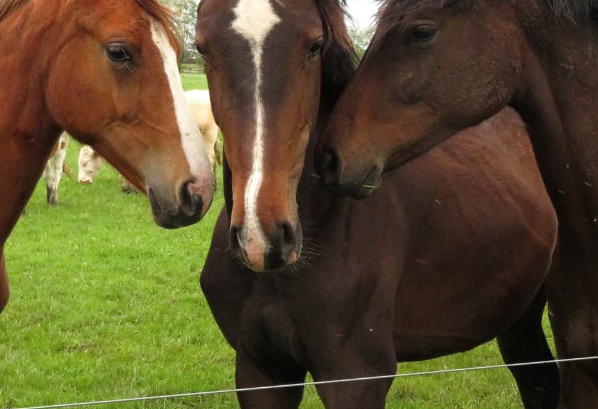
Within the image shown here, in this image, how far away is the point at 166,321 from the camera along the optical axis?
25.2ft

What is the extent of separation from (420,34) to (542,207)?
1485 millimetres

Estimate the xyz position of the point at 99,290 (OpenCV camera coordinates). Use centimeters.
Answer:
(-217, 93, 878)

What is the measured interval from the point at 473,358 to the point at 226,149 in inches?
195

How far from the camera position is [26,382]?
605cm

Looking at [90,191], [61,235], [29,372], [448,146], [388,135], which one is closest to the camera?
[388,135]

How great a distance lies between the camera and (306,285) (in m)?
2.67

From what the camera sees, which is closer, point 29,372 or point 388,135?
point 388,135

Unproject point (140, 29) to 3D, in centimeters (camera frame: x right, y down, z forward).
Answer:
(-52, -58, 261)

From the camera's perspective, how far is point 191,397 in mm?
6014

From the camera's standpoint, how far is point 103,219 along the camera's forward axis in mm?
12952

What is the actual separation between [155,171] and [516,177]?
6.08ft

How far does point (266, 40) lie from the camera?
2414mm

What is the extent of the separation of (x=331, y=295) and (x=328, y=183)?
39cm

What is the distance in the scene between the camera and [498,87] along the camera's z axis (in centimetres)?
259

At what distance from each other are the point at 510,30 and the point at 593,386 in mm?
1240

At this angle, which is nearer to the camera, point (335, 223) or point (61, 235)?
point (335, 223)

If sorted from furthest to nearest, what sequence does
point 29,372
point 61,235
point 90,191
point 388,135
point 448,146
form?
point 90,191 → point 61,235 → point 29,372 → point 448,146 → point 388,135

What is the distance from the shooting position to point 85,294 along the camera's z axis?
338 inches

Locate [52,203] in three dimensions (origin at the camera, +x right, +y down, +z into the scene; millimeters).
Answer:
(-4291, -15, 13934)

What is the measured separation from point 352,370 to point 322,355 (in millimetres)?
113

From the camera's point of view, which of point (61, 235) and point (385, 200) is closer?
point (385, 200)

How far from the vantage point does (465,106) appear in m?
2.59
